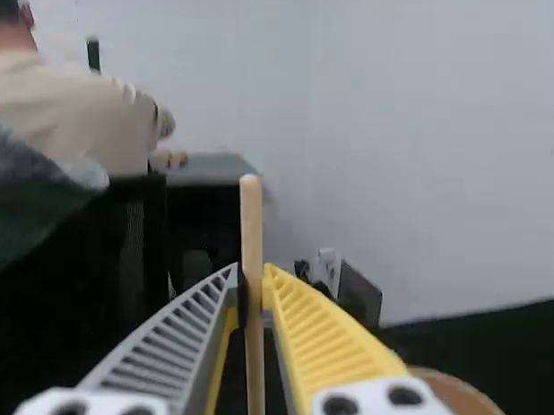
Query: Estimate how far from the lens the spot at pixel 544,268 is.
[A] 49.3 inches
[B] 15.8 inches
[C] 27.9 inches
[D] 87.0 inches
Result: C
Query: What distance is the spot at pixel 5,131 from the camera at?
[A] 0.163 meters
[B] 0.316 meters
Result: B
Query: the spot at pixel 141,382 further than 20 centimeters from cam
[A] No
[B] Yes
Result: A
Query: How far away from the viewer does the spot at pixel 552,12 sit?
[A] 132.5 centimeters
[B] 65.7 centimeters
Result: B
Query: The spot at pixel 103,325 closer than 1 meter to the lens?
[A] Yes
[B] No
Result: A
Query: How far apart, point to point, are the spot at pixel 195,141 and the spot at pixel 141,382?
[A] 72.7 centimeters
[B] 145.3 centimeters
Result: B
